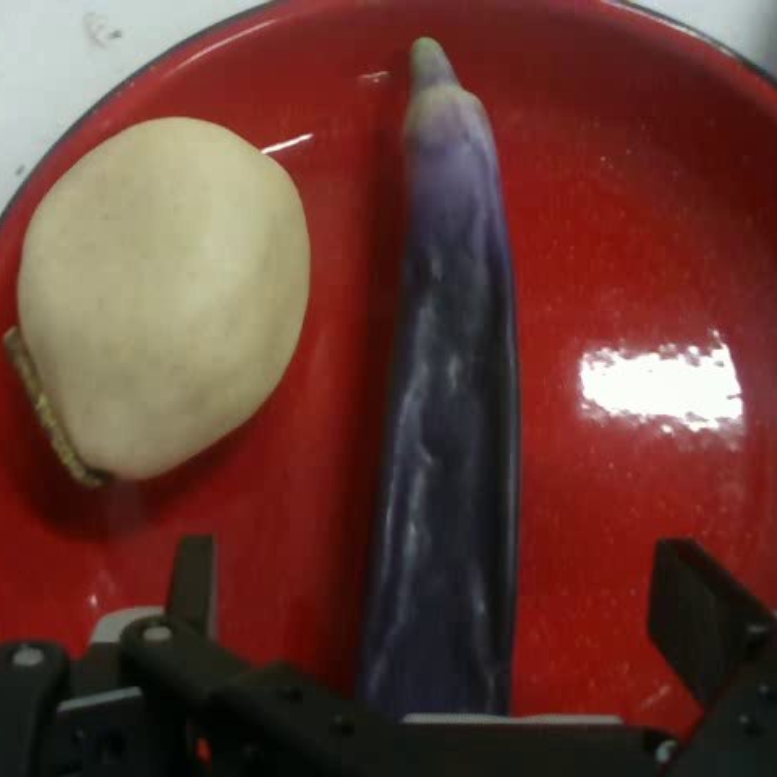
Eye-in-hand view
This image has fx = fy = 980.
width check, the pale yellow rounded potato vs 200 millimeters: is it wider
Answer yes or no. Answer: No.
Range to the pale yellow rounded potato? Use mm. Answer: Maybe 222 millimeters.
